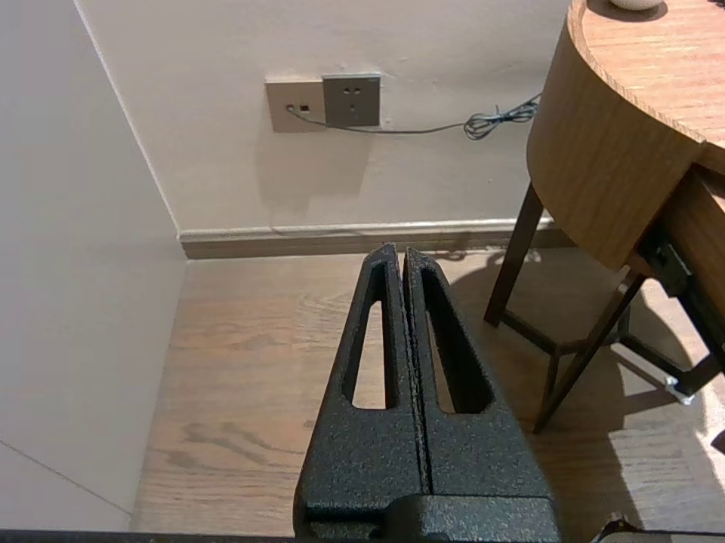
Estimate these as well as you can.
In camera coordinates, pixel <699, 106> has a depth of 39 centimeters.
The range from the camera to pixel <66, 64> is 60 centimeters.
Pixel <1, 167> and pixel <59, 286> are 15 centimeters apart.
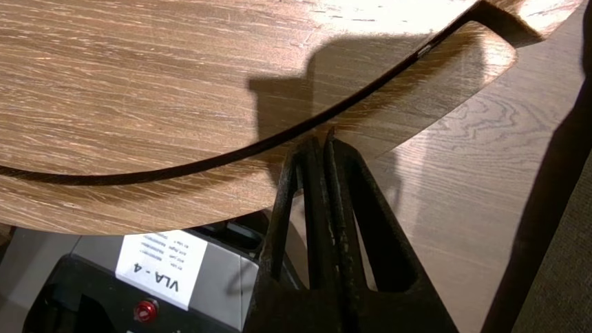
In camera coordinates, pixel <400, 169> has a depth of 69 centimeters.
The range from the camera to pixel <206, 239> is 52 centimeters.
Pixel <297, 94> and pixel <400, 169> are 57 centimeters apart.
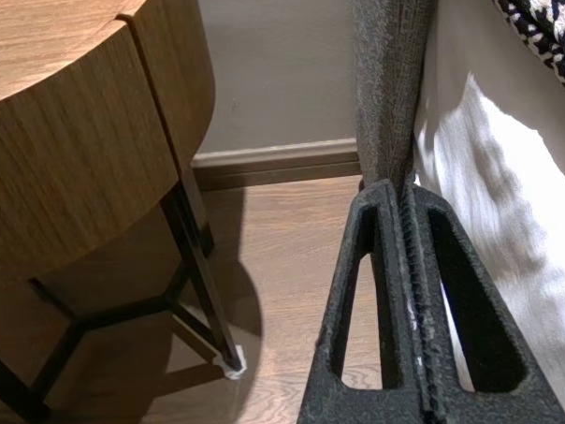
In camera coordinates, pixel <402, 170> has a depth of 65 centimeters.
The range from the camera to pixel <269, 186> is 108 centimeters.
Pixel <269, 186> and pixel <35, 187> are 69 centimeters apart.
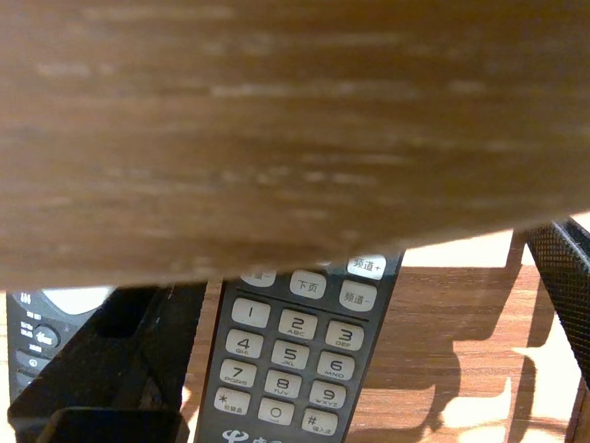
In camera coordinates, pixel <262, 408> has a depth of 13 centimeters.
The range from the camera to pixel <346, 326> is 12 centimeters.
Pixel <295, 368> and pixel <346, 326> are 2 centimeters apart.
